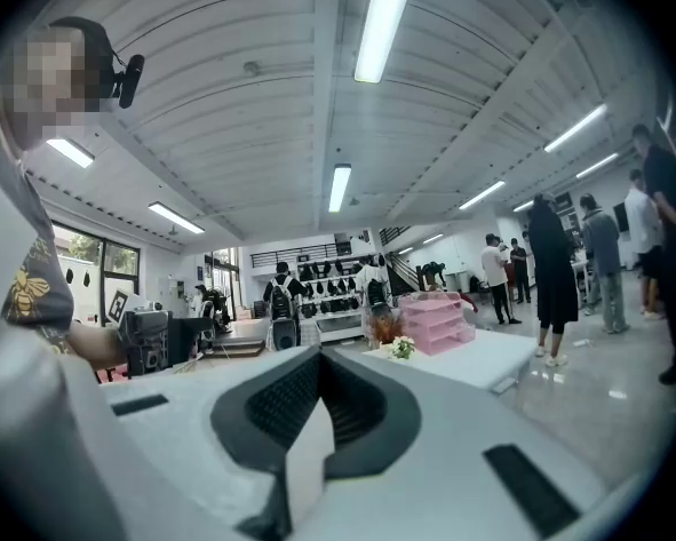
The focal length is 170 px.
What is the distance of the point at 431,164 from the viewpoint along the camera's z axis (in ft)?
7.929

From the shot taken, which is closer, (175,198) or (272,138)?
(272,138)

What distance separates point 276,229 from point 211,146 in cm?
279.8

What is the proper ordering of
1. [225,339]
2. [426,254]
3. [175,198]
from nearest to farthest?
[175,198] < [225,339] < [426,254]

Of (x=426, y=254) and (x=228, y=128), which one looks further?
(x=426, y=254)

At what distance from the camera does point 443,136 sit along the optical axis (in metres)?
1.799

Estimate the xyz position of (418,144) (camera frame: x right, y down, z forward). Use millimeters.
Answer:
(1122, -1705, 1958)

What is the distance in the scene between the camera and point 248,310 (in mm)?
6543

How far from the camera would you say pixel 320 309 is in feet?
11.799

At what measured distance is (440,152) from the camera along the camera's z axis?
213.1 cm

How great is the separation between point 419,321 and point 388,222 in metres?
4.076

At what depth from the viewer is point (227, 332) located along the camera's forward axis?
16.139ft

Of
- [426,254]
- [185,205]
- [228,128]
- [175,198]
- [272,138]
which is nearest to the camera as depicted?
[228,128]

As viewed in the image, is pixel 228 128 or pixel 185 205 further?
pixel 185 205

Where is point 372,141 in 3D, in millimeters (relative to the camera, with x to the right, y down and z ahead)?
(453, -1613, 1857)

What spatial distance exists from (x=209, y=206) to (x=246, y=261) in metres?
4.378

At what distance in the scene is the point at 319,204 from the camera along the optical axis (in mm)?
2980

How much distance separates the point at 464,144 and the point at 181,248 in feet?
20.951

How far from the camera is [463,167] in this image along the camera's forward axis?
2.519 meters

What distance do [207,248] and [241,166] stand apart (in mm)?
3113

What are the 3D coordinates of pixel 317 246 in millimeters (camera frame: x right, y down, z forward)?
(-816, -953, 6775)

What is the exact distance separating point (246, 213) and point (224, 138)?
1.817 meters

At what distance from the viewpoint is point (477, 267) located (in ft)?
15.867
